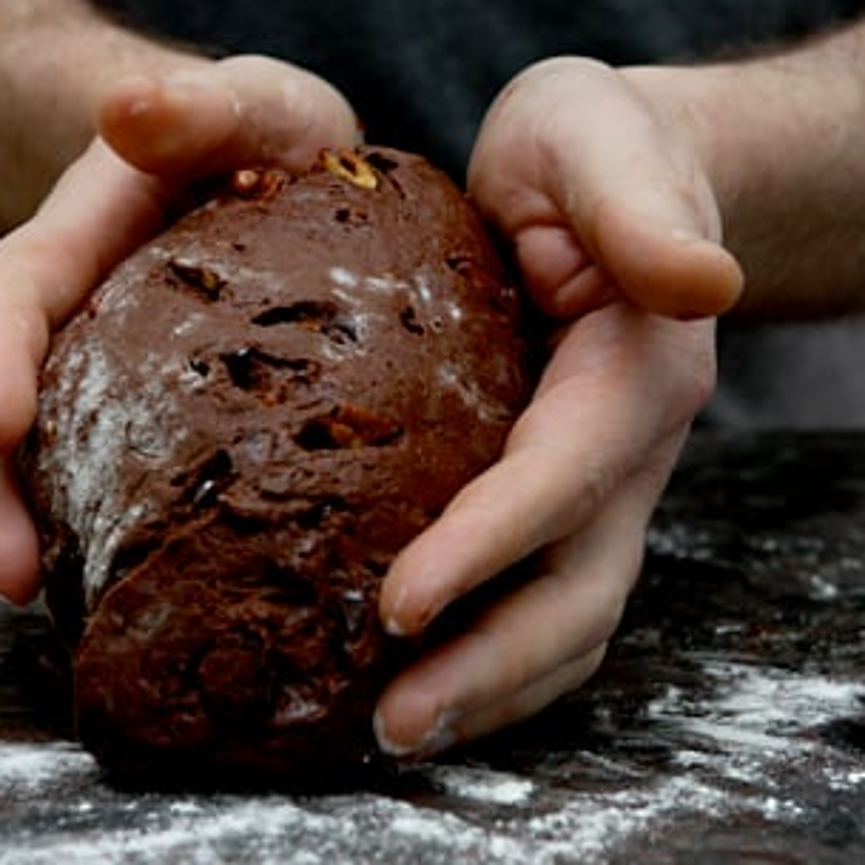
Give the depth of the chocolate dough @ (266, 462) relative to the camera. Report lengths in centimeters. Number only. 85.0
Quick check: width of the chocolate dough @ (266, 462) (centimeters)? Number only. 11.3
